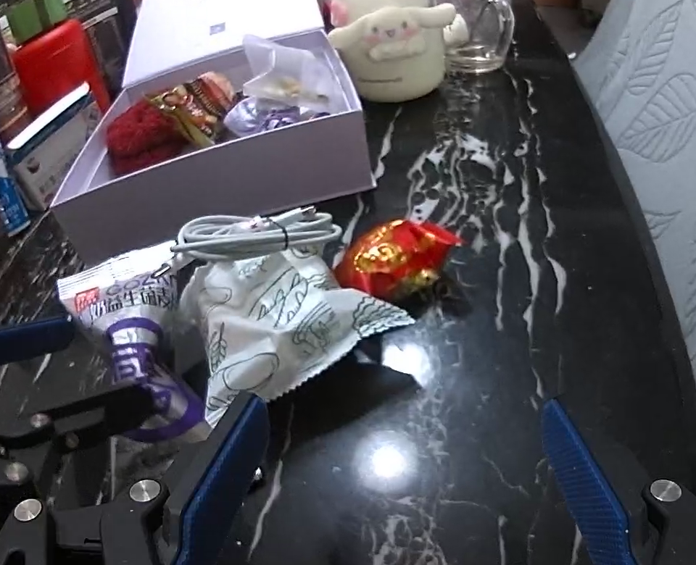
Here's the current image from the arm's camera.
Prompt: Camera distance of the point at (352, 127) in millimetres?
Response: around 261mm

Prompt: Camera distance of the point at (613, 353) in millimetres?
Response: around 182mm

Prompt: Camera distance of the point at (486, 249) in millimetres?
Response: around 240mm

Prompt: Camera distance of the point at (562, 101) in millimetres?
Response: around 350mm

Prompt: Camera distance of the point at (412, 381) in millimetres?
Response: around 194mm

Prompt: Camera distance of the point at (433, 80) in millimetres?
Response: around 360mm

